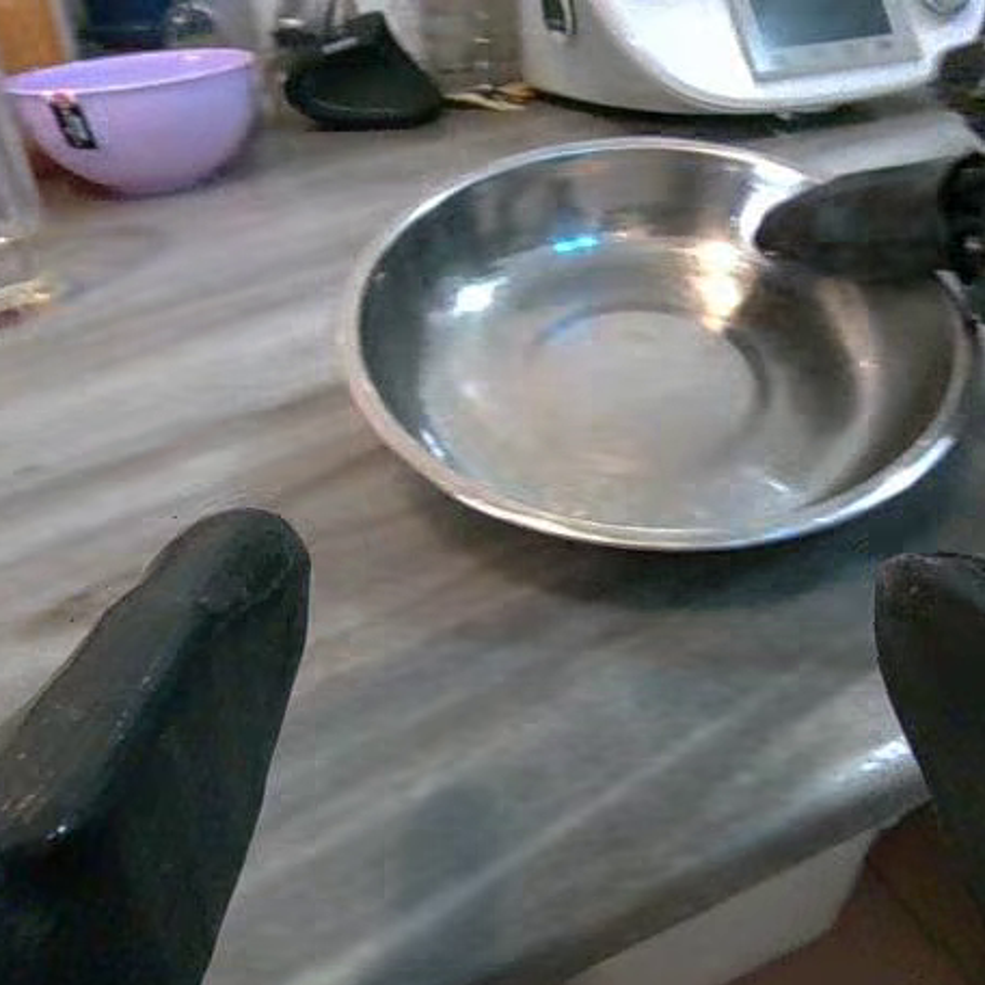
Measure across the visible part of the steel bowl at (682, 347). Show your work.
Real size ≈ 15.0 cm
Edges: (349, 303), (968, 385)
Size in the image = √((968 − 349)² + (385 − 303)²) = 624 px
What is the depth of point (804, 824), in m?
0.141
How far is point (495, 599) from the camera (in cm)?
18.7
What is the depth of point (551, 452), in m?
0.227
